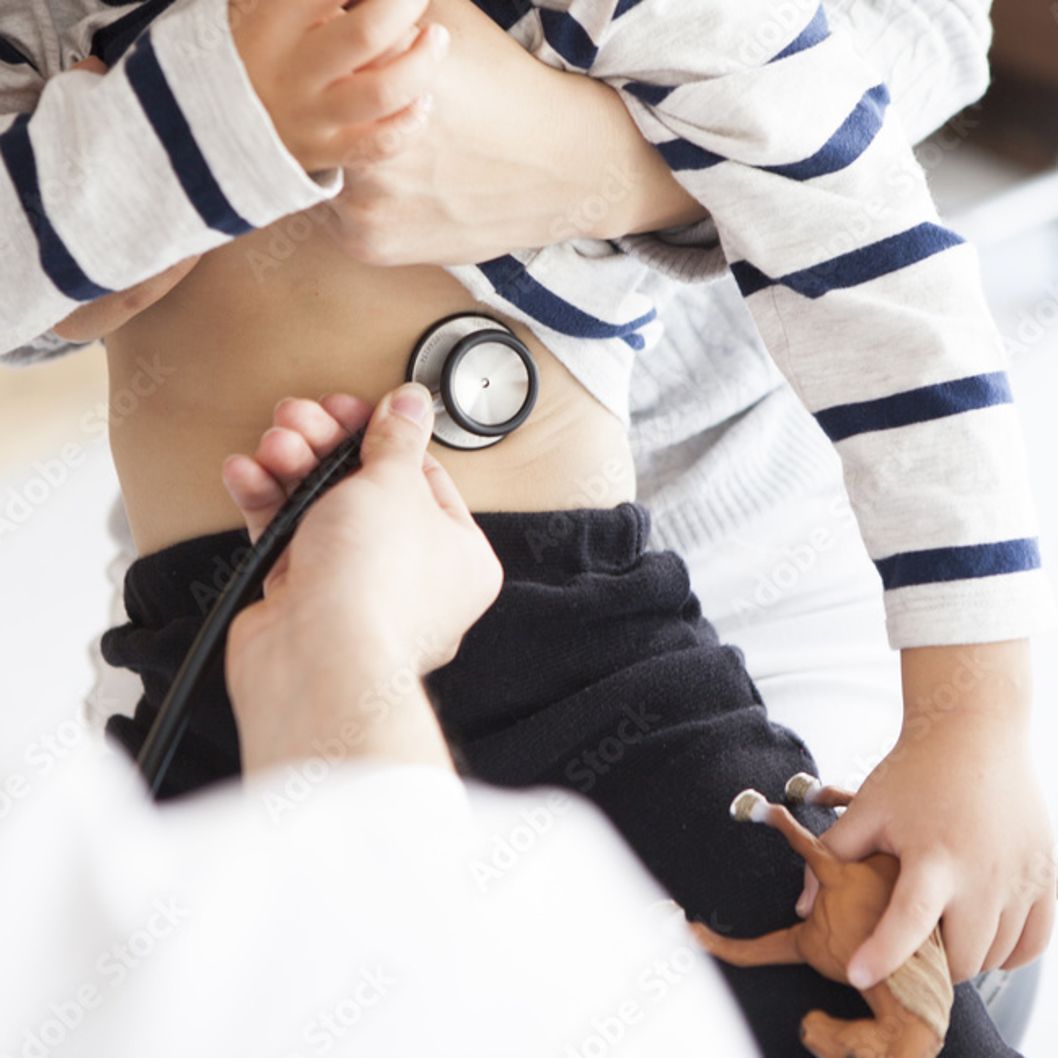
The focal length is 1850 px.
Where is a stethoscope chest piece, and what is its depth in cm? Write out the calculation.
Position in the image: (475, 380)
Opposite edges: (450, 318), (498, 439)
Size in pixels = √((498 − 450)² + (439 − 318)²) = 130 px
Real size ≈ 4.4 cm
Depth = focal length × real size / size in pixels = 1850 × 4.4 / 130 = 62.6 cm
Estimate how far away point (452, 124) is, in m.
0.609
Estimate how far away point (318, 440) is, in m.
0.602
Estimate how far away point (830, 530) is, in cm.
73.5
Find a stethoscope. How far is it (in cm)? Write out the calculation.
Position in the image: (465, 419)
Opposite edges: (139, 762), (507, 331)
Size in pixels = √((507 − 139)² + (762 − 331)²) = 567 px
Real size ≈ 19.1 cm
Depth = focal length × real size / size in pixels = 1850 × 19.1 / 567 = 62.3 cm
